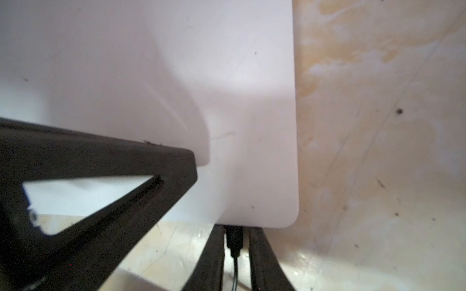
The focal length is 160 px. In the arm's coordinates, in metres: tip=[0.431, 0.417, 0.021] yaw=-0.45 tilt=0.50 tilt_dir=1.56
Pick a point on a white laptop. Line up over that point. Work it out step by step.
White laptop: pixel (176, 75)
Spot straight below the gripper: (234, 236)
Error right in the picture ≈ -0.028 m
Error up in the picture ≈ 0.083 m
Picture right, in the arm's axes = (cos(yaw), sin(yaw)) = (cos(-0.45), sin(-0.45)) = (0.900, -0.435)
Picture up, in the arm's axes = (-sin(yaw), cos(yaw)) = (0.435, 0.900)
Move = error right * picture right + error up * picture up = -0.028 * (0.900, -0.435) + 0.083 * (0.435, 0.900) = (0.011, 0.087) m
Goal = tip + move = (0.431, 0.417) + (0.011, 0.087) = (0.442, 0.504) m
Distance to move = sqrt(0.011^2 + 0.087^2) = 0.088 m
Lined up already (within 0.02 m)? 0.088 >= 0.02, so no
